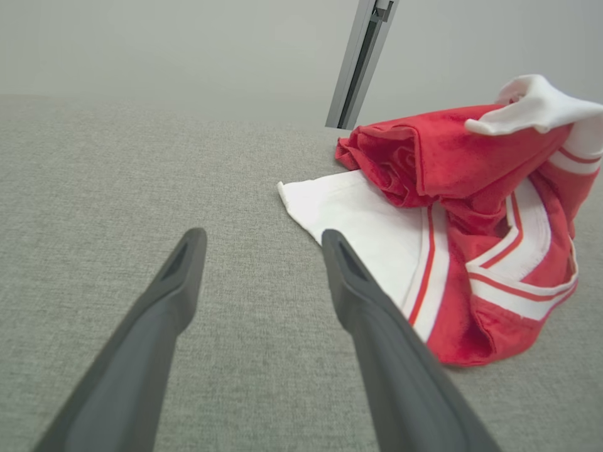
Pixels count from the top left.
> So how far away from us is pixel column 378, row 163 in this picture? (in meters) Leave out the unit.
0.27
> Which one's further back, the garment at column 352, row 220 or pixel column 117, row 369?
garment at column 352, row 220
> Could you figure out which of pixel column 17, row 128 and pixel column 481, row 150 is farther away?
pixel column 17, row 128
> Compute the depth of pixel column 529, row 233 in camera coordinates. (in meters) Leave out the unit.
0.20
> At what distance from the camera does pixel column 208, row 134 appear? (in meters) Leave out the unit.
0.30
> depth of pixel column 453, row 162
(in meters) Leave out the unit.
0.20
